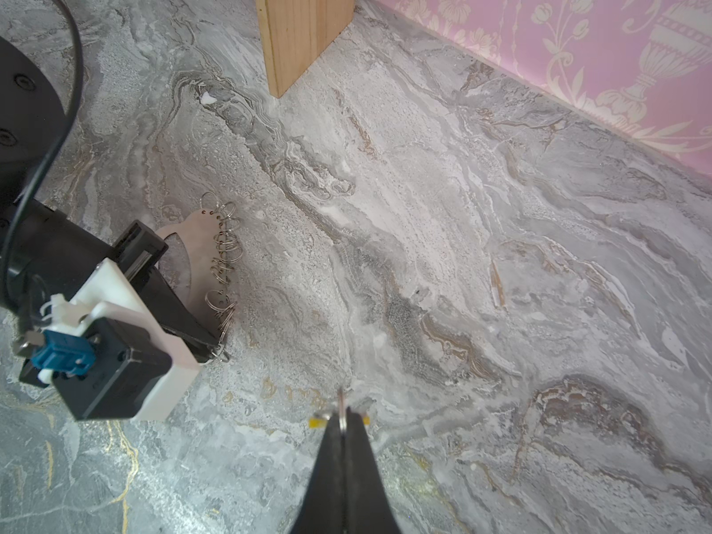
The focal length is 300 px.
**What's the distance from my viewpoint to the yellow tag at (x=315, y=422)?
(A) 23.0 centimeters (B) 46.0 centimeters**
(A) 23.0 centimeters

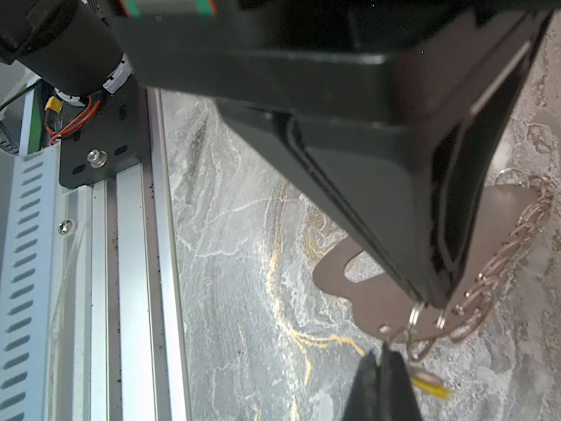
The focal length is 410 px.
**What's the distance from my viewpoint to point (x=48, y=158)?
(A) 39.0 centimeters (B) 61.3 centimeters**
(A) 39.0 centimeters

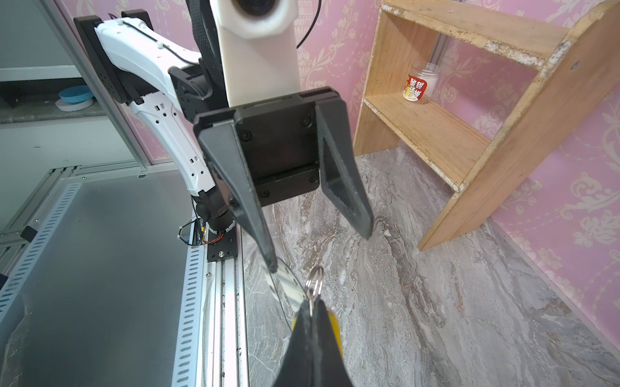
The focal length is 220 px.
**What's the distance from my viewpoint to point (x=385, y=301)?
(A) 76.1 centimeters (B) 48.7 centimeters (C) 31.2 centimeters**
(B) 48.7 centimeters

